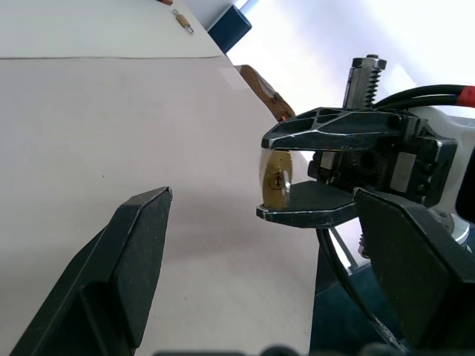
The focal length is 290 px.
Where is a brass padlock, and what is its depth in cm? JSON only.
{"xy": [278, 181], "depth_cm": 11.3}
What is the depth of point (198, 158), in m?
0.355
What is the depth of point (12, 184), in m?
0.180
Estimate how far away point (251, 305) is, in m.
0.282
